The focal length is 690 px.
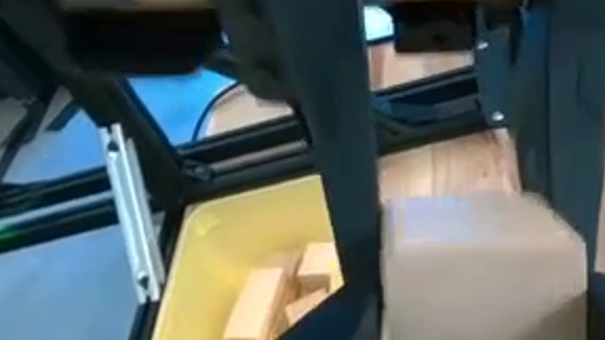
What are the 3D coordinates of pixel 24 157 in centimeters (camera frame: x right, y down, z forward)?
(-104.8, -4.6, 284.4)

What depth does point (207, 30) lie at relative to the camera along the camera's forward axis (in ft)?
0.57

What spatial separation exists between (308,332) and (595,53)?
3.24 inches

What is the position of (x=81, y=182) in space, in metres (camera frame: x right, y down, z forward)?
(-0.220, 0.014, 0.744)

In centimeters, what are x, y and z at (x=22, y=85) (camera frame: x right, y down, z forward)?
(-115.5, -35.2, 311.8)

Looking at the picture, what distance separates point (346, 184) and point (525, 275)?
4.5cm

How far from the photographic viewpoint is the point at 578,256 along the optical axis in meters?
0.09

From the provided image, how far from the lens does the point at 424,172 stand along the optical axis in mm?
581

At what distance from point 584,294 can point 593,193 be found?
0.130 ft

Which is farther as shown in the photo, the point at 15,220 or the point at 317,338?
the point at 15,220

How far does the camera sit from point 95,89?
59.8 centimetres

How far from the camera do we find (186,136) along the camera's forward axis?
2.390 ft

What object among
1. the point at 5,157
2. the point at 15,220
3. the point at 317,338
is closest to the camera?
the point at 317,338

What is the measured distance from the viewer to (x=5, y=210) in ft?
2.52

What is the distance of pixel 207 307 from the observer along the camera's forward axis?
0.52 metres

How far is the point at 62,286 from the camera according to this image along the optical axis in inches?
83.41

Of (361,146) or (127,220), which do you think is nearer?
(361,146)

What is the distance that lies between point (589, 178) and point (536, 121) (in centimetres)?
1.7

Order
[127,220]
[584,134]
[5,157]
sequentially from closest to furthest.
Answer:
[584,134] → [127,220] → [5,157]

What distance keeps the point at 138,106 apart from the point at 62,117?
2.52 metres

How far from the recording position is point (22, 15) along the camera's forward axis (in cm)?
15.8

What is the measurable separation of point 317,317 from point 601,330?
38mm
